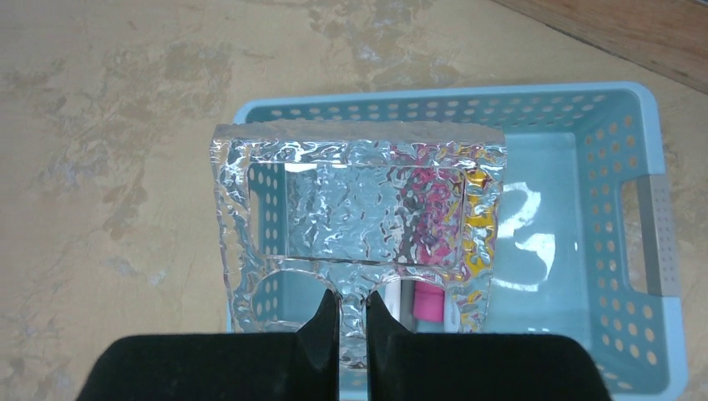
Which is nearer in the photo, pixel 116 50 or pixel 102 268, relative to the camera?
pixel 102 268

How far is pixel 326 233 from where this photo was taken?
0.434ft

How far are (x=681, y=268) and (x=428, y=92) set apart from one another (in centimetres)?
26.6

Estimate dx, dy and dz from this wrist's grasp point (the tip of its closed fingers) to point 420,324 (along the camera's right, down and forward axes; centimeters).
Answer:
(5.4, 6.7, 16.7)

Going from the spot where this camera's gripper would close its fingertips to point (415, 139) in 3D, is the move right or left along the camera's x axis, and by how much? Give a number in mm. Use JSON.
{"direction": "right", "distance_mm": 20}

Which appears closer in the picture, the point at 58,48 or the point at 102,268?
the point at 102,268

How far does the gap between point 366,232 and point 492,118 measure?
21.5 centimetres

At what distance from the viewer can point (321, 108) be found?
0.892 ft

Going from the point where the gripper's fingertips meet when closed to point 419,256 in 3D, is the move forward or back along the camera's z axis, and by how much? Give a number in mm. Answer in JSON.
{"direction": "back", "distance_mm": 18}

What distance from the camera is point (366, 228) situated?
128 millimetres

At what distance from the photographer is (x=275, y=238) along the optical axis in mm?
138

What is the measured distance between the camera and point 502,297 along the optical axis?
12.35 inches

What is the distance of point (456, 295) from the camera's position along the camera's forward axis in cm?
12.8

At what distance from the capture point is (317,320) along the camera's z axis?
0.337 ft

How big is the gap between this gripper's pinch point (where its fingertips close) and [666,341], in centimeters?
21.6

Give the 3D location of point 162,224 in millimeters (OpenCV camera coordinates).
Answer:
(-195, 19, 354)

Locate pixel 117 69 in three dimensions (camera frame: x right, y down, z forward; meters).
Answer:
(-0.257, -0.143, 0.378)

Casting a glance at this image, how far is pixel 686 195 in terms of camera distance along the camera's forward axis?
0.31m

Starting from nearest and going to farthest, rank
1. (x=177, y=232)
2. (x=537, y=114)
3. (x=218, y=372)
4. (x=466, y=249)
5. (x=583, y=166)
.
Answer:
(x=218, y=372) → (x=466, y=249) → (x=537, y=114) → (x=583, y=166) → (x=177, y=232)

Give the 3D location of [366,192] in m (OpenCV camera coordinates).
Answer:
(0.002, -0.004, 0.125)

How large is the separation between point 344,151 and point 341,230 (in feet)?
0.09

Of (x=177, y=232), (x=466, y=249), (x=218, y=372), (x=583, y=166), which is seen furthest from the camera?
(x=177, y=232)

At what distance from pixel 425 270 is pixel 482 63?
28.0 centimetres

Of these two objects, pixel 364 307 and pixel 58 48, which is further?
pixel 58 48

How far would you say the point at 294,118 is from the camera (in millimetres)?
288

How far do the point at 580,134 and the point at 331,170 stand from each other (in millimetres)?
281

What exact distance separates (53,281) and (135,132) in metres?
0.17
